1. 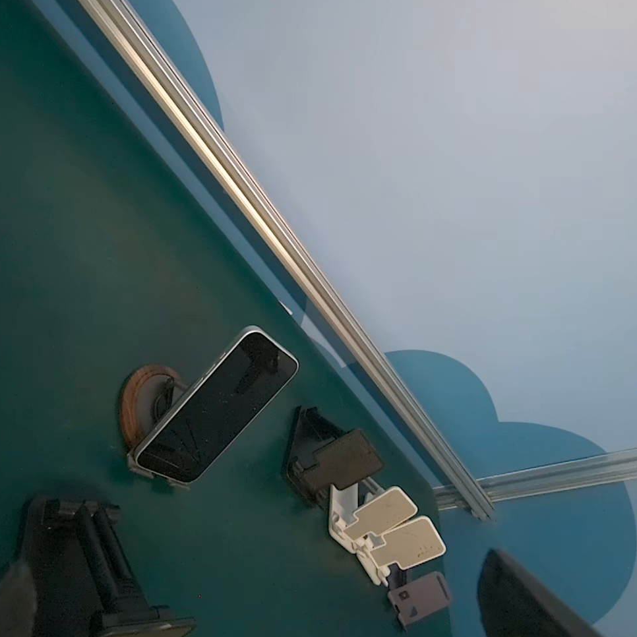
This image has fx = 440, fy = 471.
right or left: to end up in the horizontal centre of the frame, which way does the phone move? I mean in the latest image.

Right

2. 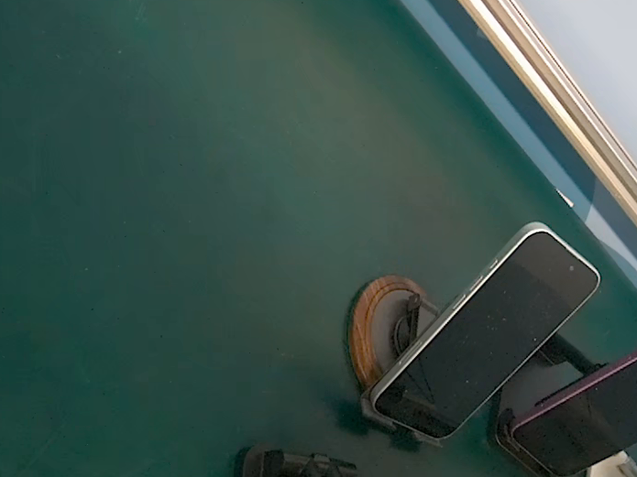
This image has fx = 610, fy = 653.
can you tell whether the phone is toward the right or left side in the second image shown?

Right

